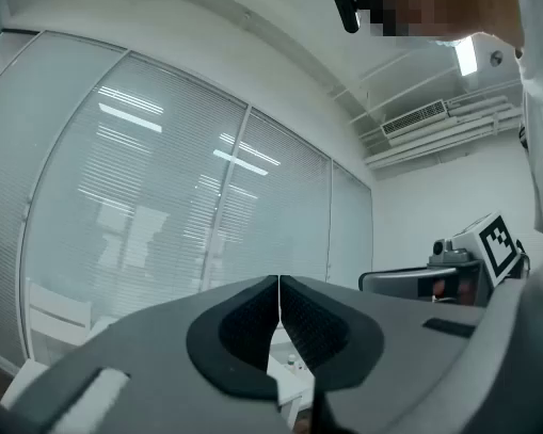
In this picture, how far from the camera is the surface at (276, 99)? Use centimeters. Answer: 130.9
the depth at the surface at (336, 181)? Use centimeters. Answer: 170.4
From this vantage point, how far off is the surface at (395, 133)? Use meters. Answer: 1.610
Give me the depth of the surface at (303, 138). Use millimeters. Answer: 1437
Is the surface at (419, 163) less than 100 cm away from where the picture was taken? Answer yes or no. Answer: No.
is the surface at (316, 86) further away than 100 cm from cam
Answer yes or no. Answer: Yes.
